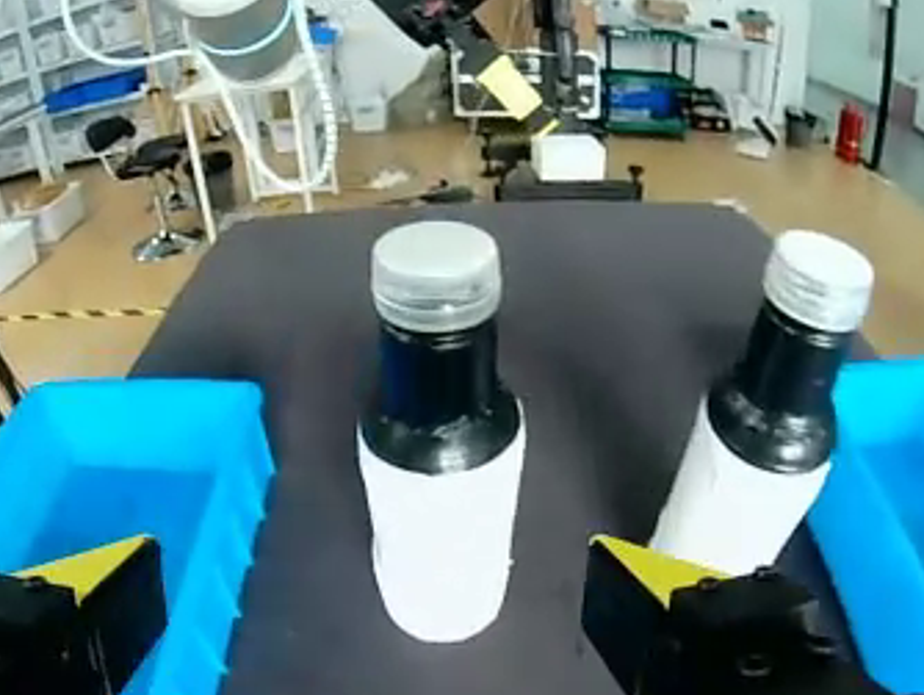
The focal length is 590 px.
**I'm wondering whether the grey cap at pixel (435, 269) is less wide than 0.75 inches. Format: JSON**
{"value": false}

